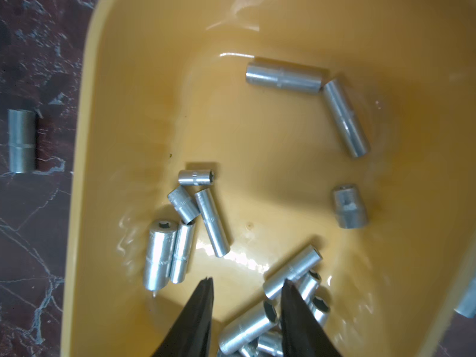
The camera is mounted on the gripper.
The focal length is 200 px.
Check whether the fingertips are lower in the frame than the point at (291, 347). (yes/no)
No

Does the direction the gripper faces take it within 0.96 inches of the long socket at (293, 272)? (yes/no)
No

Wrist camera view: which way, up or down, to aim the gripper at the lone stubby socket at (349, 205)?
Up

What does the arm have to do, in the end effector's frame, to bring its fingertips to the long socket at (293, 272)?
1.3 inches right / 1.2 inches down / 1.4 inches forward

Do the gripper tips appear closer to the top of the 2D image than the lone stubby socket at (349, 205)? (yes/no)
No

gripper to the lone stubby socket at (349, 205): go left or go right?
Right

